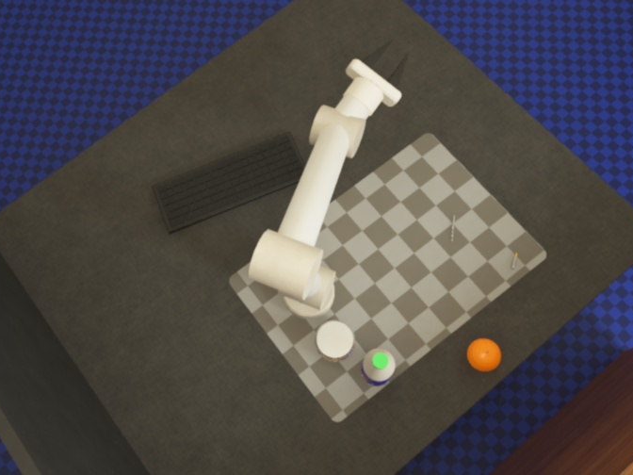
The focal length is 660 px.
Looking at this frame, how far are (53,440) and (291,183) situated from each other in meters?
0.80

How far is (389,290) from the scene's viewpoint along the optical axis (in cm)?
146.6

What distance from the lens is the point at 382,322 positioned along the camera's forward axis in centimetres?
144.2

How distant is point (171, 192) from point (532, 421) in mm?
1241

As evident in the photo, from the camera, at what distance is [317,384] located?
1.40 m

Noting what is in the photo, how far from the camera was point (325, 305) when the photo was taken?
1.42 meters

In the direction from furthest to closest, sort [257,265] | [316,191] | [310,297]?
[310,297] → [316,191] → [257,265]

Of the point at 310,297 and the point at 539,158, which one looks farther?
the point at 539,158

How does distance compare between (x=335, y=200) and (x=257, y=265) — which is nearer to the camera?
(x=257, y=265)

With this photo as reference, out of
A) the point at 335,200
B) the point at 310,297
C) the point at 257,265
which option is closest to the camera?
the point at 257,265

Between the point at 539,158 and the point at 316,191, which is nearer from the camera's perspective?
the point at 316,191

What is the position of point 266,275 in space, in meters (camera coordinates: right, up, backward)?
(-0.080, -0.061, -1.043)

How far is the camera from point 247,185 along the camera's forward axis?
1.54 meters

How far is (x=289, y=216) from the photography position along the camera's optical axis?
1.13 meters

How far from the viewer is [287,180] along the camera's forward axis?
1.54 m

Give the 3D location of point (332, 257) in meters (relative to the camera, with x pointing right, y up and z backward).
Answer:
(0.037, -0.046, -1.494)

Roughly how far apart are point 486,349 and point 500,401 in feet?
2.32

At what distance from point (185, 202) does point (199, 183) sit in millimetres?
57

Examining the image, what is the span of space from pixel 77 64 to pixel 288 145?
126.2cm

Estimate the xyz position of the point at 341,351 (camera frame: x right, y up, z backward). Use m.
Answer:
(0.052, -0.239, -1.389)

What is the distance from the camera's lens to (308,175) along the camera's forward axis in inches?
48.18

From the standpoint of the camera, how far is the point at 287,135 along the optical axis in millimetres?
1583

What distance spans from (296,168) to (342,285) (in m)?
0.30
